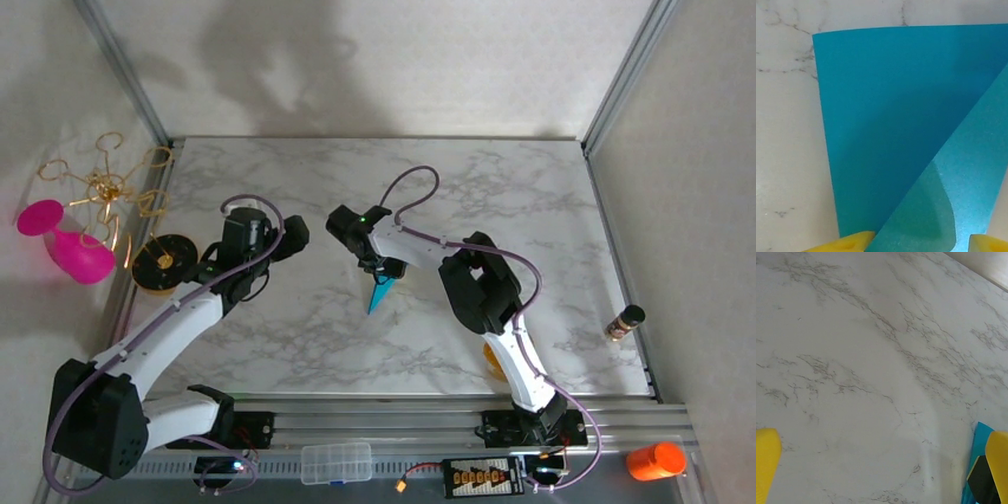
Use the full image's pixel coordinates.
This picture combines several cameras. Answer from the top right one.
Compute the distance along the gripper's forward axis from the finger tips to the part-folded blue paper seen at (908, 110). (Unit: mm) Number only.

22

